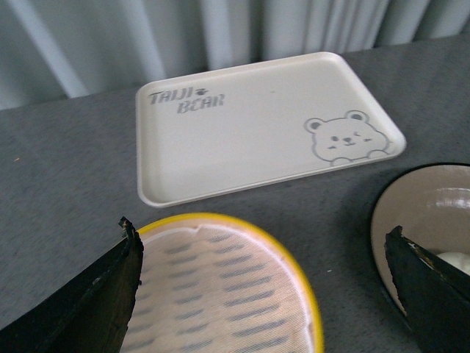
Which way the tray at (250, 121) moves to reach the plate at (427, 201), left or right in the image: right.
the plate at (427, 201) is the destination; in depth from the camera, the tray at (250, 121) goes closer
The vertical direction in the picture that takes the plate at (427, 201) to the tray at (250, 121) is up.
